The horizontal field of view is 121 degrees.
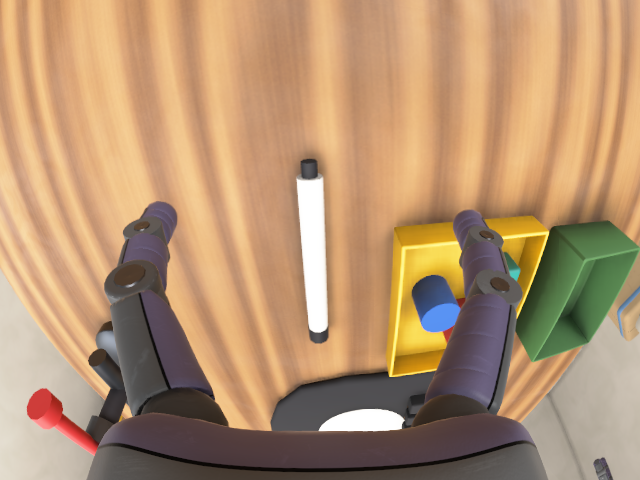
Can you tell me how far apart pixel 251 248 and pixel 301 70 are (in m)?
0.13

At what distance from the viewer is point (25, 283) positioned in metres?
0.24

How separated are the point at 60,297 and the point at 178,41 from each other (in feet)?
0.99

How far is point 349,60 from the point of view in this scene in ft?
0.49

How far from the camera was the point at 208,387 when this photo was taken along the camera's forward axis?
6.1 cm

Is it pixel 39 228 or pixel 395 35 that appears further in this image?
pixel 39 228

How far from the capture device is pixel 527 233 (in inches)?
7.19

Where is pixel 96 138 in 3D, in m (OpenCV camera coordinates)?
(-0.159, -0.072, 0.167)

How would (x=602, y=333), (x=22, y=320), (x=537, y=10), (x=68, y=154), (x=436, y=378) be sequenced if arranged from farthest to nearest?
(x=602, y=333), (x=22, y=320), (x=68, y=154), (x=537, y=10), (x=436, y=378)

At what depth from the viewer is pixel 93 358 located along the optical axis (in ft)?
0.74

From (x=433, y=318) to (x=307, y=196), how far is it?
0.13 meters

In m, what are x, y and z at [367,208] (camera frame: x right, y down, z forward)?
(0.032, -0.021, 0.201)

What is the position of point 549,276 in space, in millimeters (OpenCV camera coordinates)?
(201, 32, 212)

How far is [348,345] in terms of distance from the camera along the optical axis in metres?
0.28

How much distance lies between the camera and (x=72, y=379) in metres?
1.62

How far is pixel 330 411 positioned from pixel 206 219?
0.911ft

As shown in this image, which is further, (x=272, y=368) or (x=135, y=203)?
(x=272, y=368)

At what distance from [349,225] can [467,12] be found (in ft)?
0.53

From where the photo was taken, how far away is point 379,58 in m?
0.15

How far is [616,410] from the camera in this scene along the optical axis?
1.22 meters

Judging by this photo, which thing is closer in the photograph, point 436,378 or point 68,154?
point 436,378

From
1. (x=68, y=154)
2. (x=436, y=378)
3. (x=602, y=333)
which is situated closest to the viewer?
(x=436, y=378)

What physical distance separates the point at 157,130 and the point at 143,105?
0.065ft
